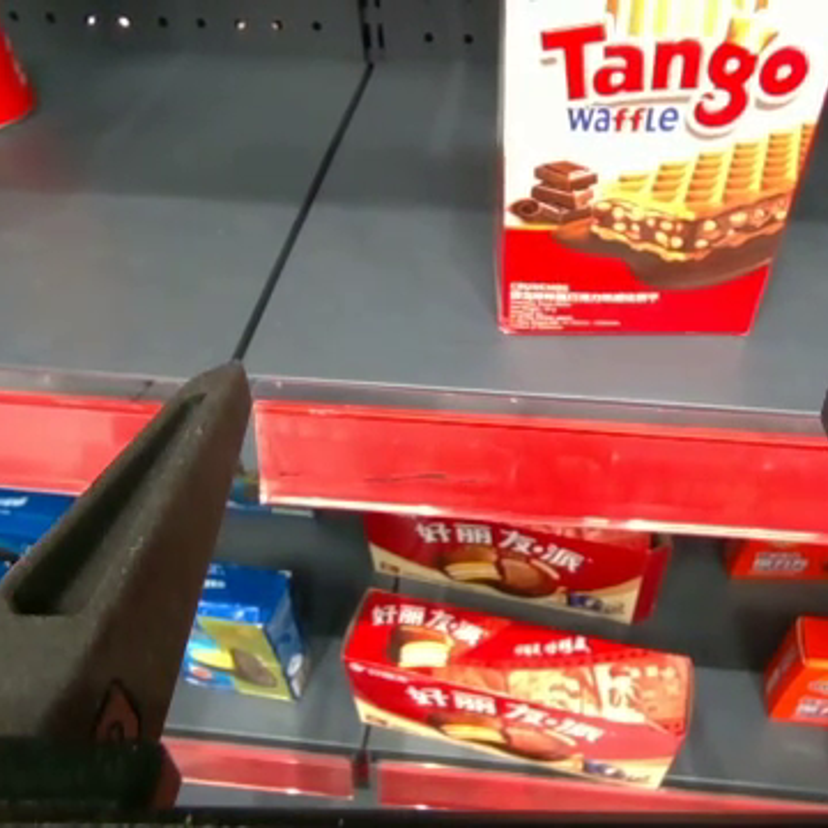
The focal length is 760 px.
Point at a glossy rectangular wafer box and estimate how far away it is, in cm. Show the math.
Pixel: (580, 571)
Edge pixels: (363, 523), (659, 582)
Apparent size = √((659 - 363)² + (582 - 523)²) = 302 px
Real size ≈ 25.4 cm
Distance from the camera = focal length × real size / apparent size = 760 × 25.4 / 302 = 63.9 cm
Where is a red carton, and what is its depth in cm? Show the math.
Pixel: (562, 700)
Edge pixels: (346, 654), (687, 728)
Apparent size = √((687 - 346)² + (728 - 654)²) = 349 px
Real size ≈ 23.9 cm
Distance from the camera = focal length × real size / apparent size = 760 × 23.9 / 349 = 52.0 cm
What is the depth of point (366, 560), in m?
0.698
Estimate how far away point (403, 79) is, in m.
0.466
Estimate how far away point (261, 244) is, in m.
0.350
